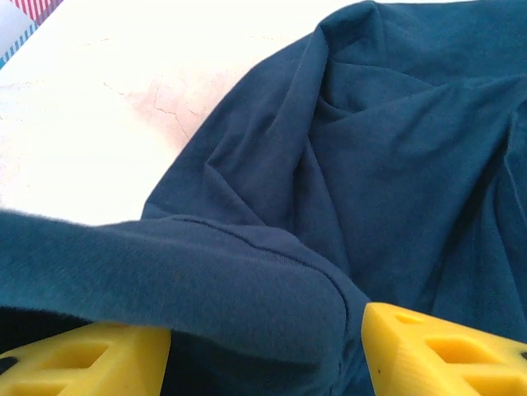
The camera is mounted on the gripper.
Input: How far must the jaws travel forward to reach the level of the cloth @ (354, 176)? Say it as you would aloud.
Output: fifteen centimetres
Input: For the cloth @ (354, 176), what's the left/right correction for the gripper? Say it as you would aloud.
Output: right: seven centimetres
